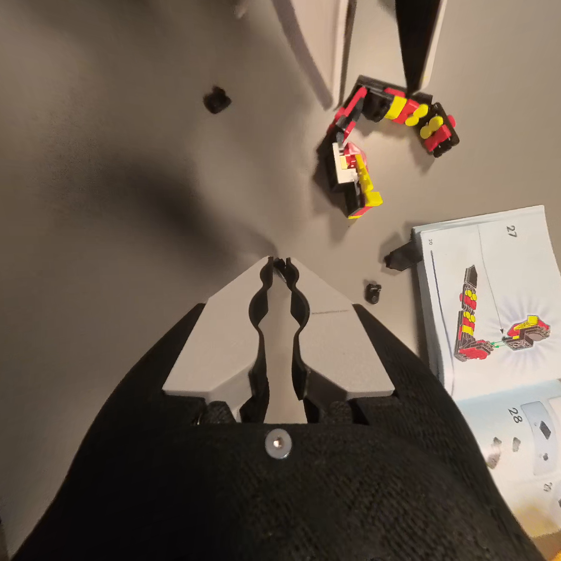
[request] Has the grey table at column 91, row 152 got more than 7 centimeters of space between it and the camera? (yes/no)
[reply] Yes.
[request] How far apart, point to point, are the grey table at column 91, row 152 and the booklet at column 491, row 303, in centimeters?
[reply] 28.5
[request] Let me check the distance from the model at column 397, row 109 to the spot at column 100, row 138. Measure in centimeters.
[reply] 18.6
[request] For this image, determine the depth of the model at column 397, row 109. Measure in centimeters.
[reply] 14.7
